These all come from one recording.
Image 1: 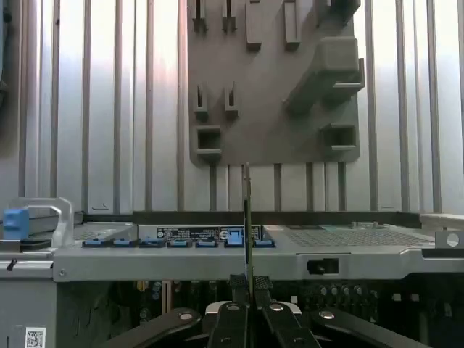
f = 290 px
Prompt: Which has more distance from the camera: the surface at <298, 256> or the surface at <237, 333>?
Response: the surface at <298, 256>

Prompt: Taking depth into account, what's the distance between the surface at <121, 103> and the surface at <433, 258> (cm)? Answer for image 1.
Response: 35.1 centimeters

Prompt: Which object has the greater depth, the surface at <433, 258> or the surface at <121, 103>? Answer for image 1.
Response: the surface at <121, 103>

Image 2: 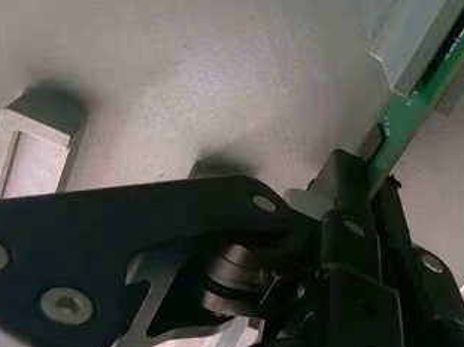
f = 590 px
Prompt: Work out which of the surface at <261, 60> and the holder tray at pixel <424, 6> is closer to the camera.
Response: the holder tray at pixel <424, 6>

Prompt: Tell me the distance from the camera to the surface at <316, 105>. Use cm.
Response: 15.4 centimeters

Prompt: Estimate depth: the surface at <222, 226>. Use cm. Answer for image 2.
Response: 10.6 centimeters

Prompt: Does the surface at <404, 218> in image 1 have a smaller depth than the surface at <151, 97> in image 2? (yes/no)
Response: no

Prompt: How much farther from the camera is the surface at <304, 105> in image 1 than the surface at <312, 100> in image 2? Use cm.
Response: 17.2 centimeters

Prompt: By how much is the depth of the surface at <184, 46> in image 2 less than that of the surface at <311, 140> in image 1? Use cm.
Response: 19.6 centimeters

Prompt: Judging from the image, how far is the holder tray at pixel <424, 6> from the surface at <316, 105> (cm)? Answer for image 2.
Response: 3.9 centimeters

